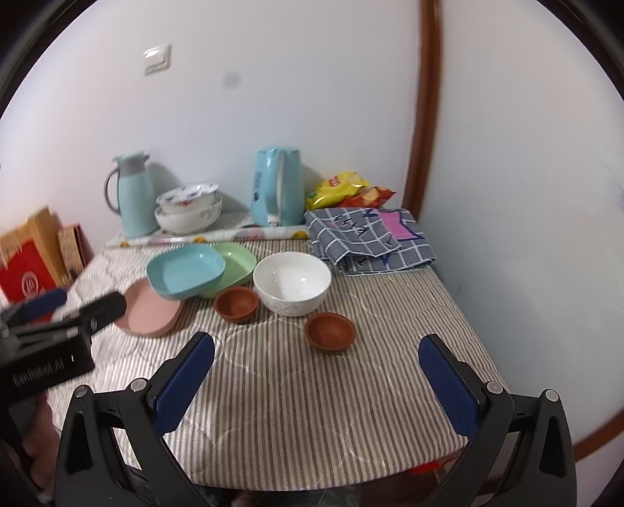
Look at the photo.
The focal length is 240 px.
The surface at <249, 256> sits 0.47 m from the camera.
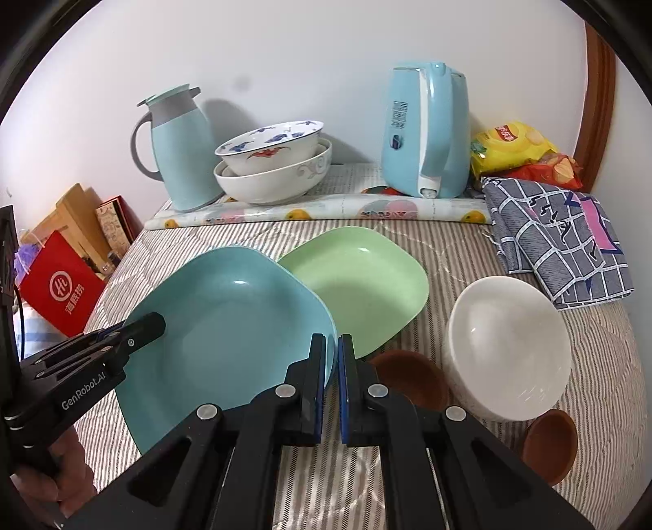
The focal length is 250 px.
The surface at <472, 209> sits 0.30 m from the camera.
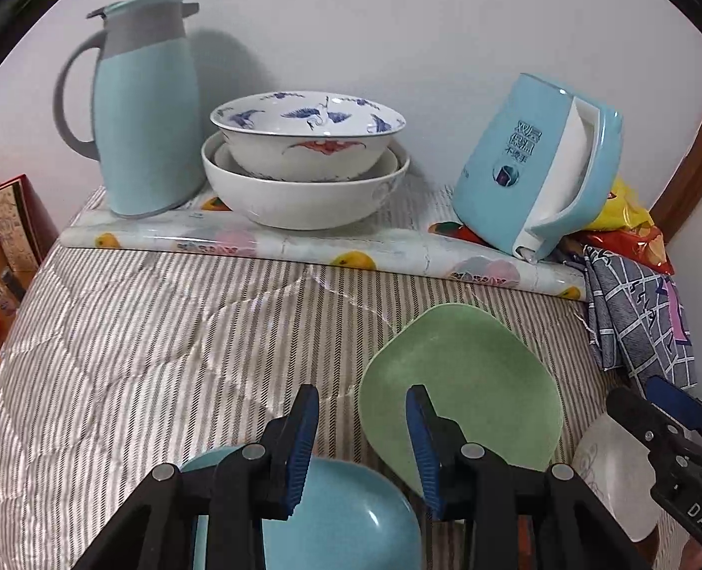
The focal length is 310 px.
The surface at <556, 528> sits 0.04 m from the camera.
